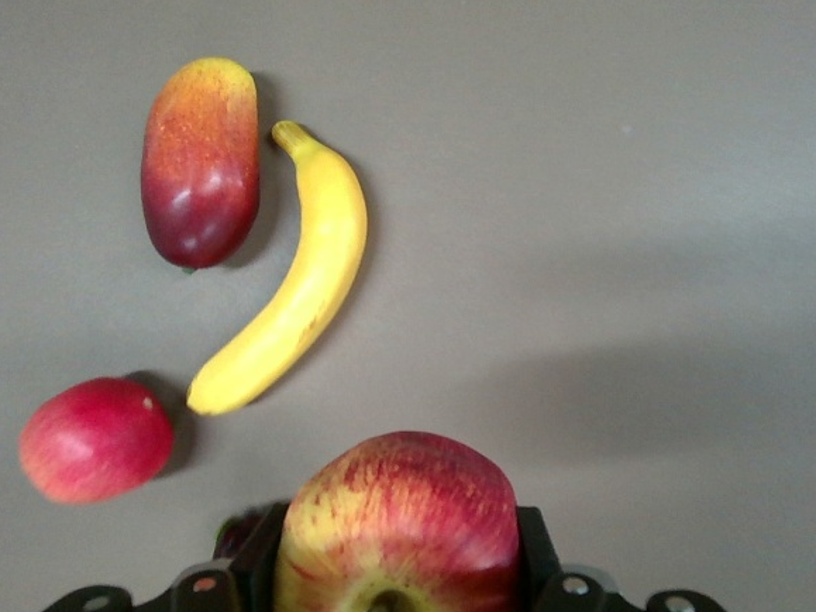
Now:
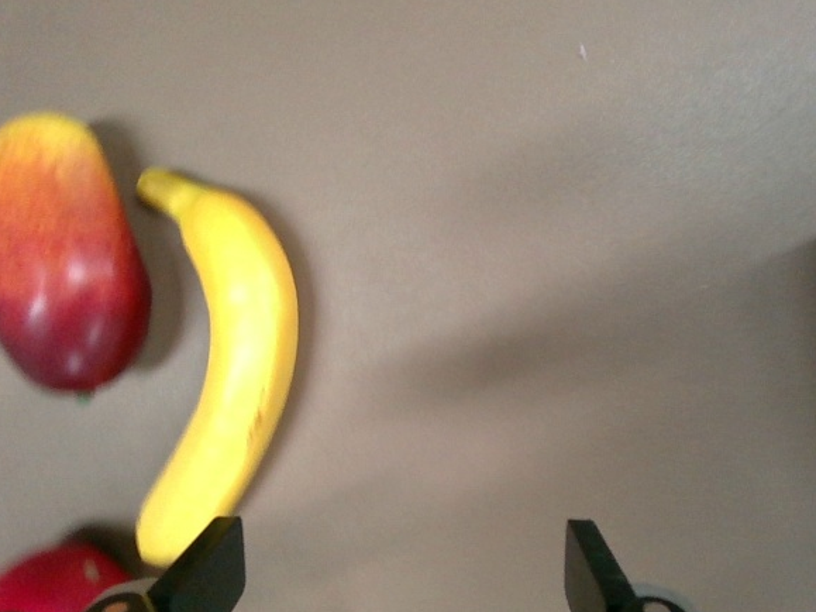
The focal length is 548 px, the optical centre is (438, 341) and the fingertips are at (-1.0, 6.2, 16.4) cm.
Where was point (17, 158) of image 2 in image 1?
[205, 86]
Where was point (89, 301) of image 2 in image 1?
[219, 202]
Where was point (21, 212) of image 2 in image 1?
[197, 124]
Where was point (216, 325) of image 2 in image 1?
[303, 246]
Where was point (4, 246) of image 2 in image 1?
[177, 144]
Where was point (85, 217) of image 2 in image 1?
[236, 141]
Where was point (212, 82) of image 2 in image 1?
[350, 70]
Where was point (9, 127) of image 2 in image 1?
[204, 62]
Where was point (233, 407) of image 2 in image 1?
[297, 308]
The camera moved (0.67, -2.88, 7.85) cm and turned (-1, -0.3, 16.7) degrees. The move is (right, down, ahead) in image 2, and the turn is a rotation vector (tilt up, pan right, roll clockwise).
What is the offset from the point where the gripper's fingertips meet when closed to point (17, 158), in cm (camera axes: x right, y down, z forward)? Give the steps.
In image 1: (205, 86)
Lens distortion: small
Corrected for the turn = (205, 86) rotated by (1, 0.3, -16.7) degrees = (142, 153)
Disparity in x = 142 - 17 = 125 px
Pixels from centre = 142 - 438 = -296 px
Depth = (focal length · move right - pixels from centre · move ahead) / disparity = (548 · 0.67 - (-296) · 7.85) / 125 = (367.16 - (-2323.6)) / 125 = 2690.76 / 125 = 21.5 cm
Right of the camera ≈ -16.7 cm
Down from the camera ≈ -7.3 cm
From the fingertips = (right, down, depth) - fingertips = (-16.7, -7.3, 21.5) - (-1.0, 6.2, 16.4) = (-15.7, -13.5, 5.1) cm
Between the fingers? no
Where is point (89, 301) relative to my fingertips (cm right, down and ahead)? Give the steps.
In image 1: (219, 202)
Lens distortion: small
Corrected for the turn = (219, 202) rotated by (1, 0.3, -16.7) degrees = (189, 261)
Disparity in x = 189 - 89 = 100 px
Pixels from centre = 189 - 438 = -249 px
Depth = (focal length · move right - pixels from centre · move ahead) / disparity = (548 · 0.67 - (-249) · 7.85) / 100 = (367.16 - (-1954.65)) / 100 = 2321.81 / 100 = 23.2 cm
Right of the camera ≈ -15.0 cm
Down from the camera ≈ -1.7 cm
From the fingertips = (right, down, depth) - fingertips = (-15.0, -1.7, 23.2) - (-1.0, 6.2, 16.4) = (-14.0, -7.9, 6.8) cm
Between the fingers? no
